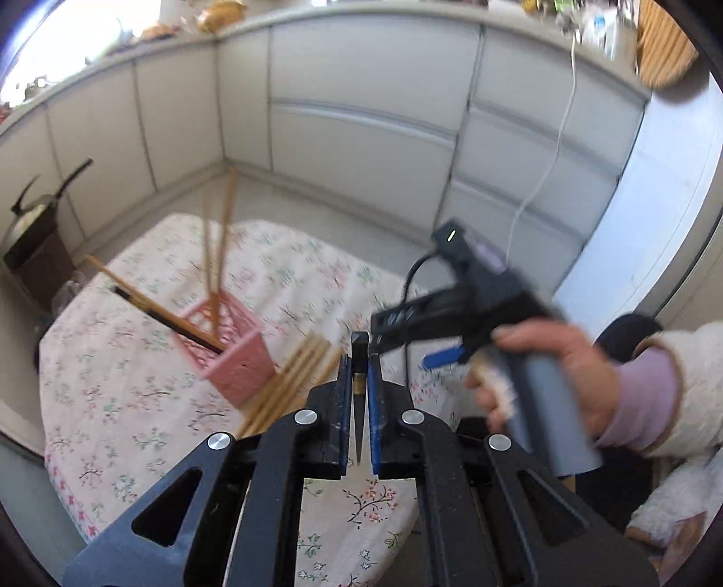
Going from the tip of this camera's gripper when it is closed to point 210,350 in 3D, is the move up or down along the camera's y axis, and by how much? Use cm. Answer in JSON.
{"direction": "down", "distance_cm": 2.2}

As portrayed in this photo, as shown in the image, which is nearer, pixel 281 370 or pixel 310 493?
pixel 310 493

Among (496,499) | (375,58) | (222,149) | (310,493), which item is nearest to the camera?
(496,499)

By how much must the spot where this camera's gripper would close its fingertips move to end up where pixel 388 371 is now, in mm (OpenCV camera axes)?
(32, 57, 197)

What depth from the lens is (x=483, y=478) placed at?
0.200ft

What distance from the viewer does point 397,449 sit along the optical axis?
0.071 metres

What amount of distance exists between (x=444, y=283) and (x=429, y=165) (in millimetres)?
352

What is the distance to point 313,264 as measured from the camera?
1.441ft

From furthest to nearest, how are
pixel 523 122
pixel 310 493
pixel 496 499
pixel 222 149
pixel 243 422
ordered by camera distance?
pixel 222 149
pixel 523 122
pixel 243 422
pixel 310 493
pixel 496 499

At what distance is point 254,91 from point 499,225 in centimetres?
102.4

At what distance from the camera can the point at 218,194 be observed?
109.8 centimetres

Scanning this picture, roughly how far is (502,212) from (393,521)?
72.8 centimetres

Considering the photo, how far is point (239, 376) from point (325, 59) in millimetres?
887

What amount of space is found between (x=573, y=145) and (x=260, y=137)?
3.627 ft

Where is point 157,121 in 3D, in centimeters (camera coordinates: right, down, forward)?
(-85.4, -72.5, 75.0)

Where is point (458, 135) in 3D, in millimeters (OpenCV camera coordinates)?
(250, -411, 601)

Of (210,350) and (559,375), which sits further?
(210,350)

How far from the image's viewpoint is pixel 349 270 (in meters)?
0.434

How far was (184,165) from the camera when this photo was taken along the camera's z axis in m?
1.011

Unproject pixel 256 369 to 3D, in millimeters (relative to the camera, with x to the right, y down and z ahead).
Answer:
(-108, 77, 266)

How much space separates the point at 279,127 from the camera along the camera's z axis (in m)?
0.893

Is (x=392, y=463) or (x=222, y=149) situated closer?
(x=392, y=463)

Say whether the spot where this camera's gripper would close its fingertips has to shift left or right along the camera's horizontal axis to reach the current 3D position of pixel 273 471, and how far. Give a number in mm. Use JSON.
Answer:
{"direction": "left", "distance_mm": 22}

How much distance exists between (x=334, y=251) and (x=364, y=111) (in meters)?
0.524

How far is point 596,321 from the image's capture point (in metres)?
0.434

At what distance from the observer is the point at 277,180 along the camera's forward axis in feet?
3.689

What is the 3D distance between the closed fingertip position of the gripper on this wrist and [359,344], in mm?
18
